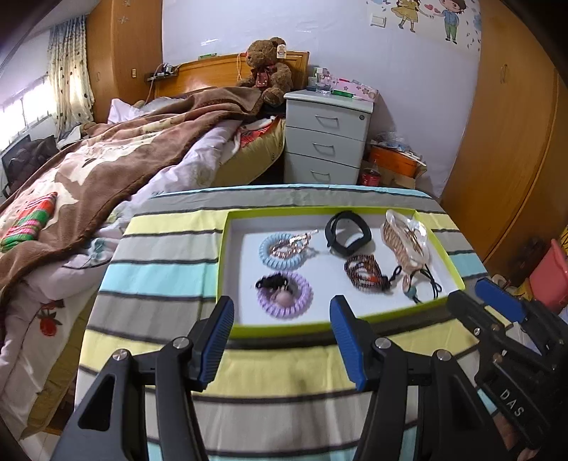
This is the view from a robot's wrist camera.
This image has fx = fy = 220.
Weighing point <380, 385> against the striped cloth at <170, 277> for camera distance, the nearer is point <380, 385>.
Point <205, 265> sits 245 mm from the camera.
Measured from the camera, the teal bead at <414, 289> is 214 mm away.
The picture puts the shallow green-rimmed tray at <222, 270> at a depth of 213 mm.
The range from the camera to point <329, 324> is 175 mm.
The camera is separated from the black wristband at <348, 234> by 288 mm.
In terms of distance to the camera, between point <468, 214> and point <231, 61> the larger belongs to point <231, 61>.
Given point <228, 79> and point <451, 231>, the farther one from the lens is point <228, 79>.
